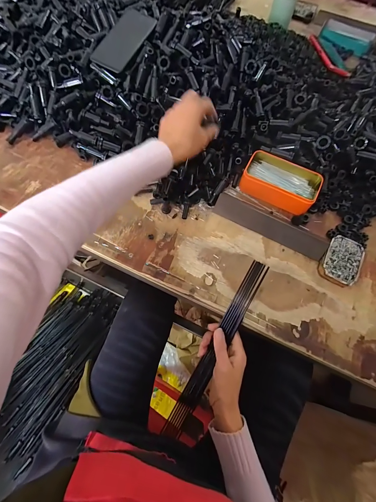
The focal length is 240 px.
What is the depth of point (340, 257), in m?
0.431
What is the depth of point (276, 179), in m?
0.467
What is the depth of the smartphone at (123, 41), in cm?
51.0
